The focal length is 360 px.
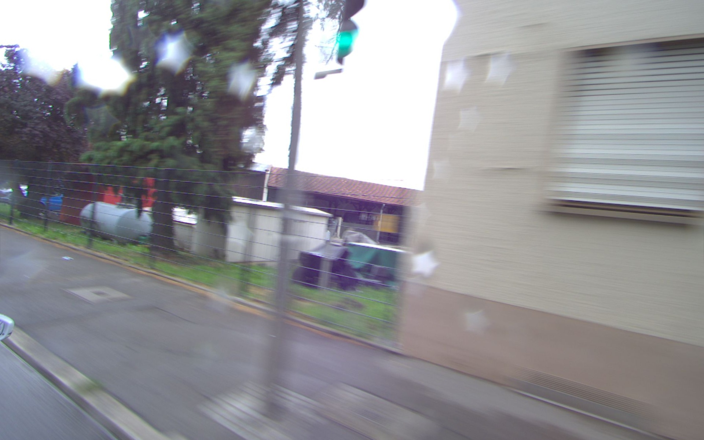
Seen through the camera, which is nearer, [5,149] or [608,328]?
[608,328]

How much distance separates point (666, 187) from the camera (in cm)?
293

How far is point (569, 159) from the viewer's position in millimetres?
3285

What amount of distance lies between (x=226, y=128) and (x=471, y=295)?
496 centimetres

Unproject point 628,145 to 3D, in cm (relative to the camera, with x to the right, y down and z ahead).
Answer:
(236, -70, 310)

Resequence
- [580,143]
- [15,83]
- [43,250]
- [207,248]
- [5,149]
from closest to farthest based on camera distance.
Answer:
[580,143]
[43,250]
[207,248]
[15,83]
[5,149]

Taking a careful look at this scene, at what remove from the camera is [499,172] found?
11.9 feet

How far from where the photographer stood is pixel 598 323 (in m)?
3.14

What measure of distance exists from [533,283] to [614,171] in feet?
3.80

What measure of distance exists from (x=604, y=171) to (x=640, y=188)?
293 mm

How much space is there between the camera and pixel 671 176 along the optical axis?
9.56 ft

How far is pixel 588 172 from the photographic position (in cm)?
322

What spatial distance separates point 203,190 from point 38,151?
35.3ft

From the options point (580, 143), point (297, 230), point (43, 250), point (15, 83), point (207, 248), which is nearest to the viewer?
point (297, 230)

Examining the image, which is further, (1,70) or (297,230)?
(1,70)

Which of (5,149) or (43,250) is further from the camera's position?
(5,149)

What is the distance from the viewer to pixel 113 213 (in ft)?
41.0

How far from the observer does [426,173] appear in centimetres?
400

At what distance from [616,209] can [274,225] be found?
11.3 m

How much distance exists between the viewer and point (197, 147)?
28.0 ft

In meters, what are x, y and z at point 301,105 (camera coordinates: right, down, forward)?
(-0.36, -0.83, 2.50)

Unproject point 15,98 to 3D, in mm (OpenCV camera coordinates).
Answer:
(-12385, -4641, 13273)

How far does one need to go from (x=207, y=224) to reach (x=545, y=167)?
371 inches
